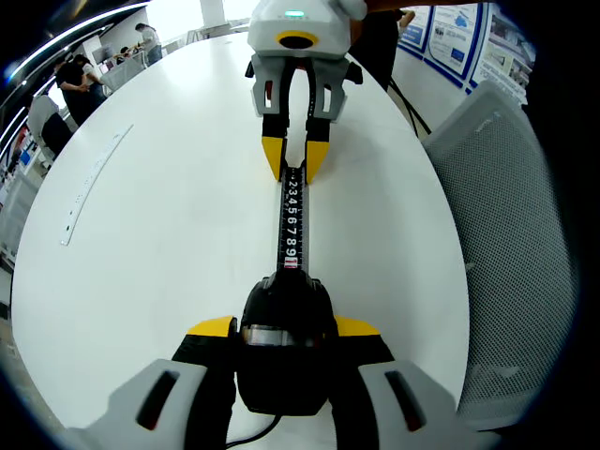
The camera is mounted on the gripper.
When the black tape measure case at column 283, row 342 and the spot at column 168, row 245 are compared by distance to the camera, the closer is the black tape measure case at column 283, row 342.
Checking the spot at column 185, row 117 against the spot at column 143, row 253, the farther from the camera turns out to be the spot at column 185, row 117.
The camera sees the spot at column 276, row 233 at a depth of 176 millimetres.
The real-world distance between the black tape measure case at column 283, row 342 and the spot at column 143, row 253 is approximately 177 millimetres.
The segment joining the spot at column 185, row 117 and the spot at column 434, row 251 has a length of 419 millimetres.
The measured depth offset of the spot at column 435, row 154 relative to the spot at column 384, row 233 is 64 millimetres.
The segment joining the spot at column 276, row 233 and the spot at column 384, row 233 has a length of 105 millimetres.
